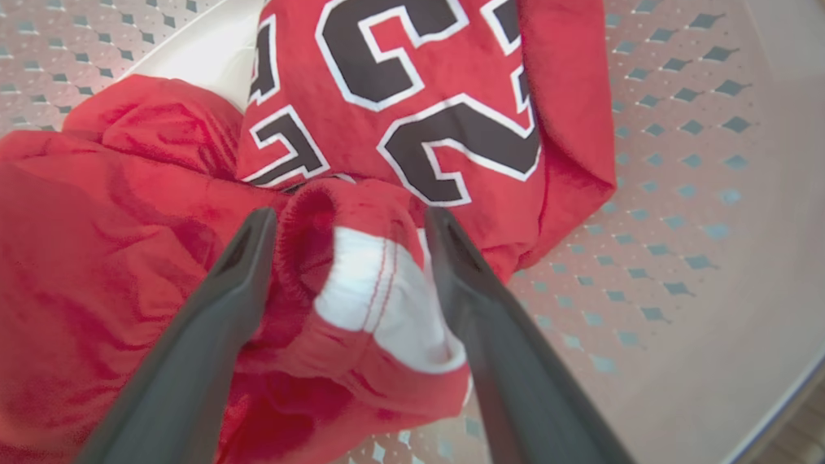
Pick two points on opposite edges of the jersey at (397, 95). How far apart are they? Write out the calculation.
Actual span ≈ 13.5 cm
Opposite edges: (250, 95), (609, 95)
Apparent span = 609 - 250 = 359 px
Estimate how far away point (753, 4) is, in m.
0.112
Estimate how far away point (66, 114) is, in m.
0.176
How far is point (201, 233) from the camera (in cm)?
14.8
